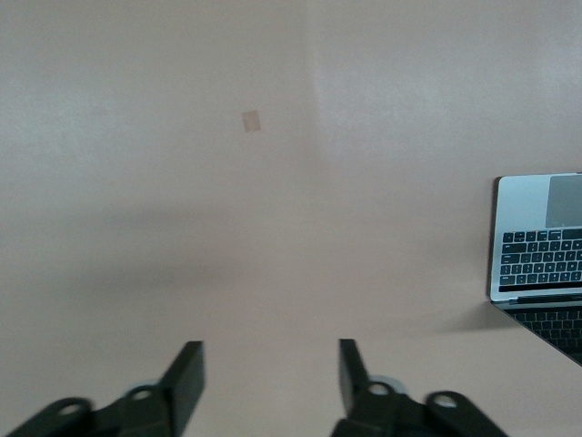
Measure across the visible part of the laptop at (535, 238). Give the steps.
Physical span ≈ 24.0 cm
Opposite edges: (535, 175), (535, 332)
Span in pixels = 332 - 175 = 157 px
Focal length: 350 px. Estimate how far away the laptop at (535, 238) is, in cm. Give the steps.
Distance = focal length · physical span / span in pixels = 350 · 24.0 / 157 = 53.5 cm
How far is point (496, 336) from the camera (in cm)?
60.6
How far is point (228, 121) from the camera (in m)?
0.524
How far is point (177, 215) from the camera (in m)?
0.549
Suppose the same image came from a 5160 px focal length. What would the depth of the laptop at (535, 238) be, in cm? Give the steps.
Distance = focal length · physical span / span in pixels = 5160 · 24.0 / 157 = 788.8 cm
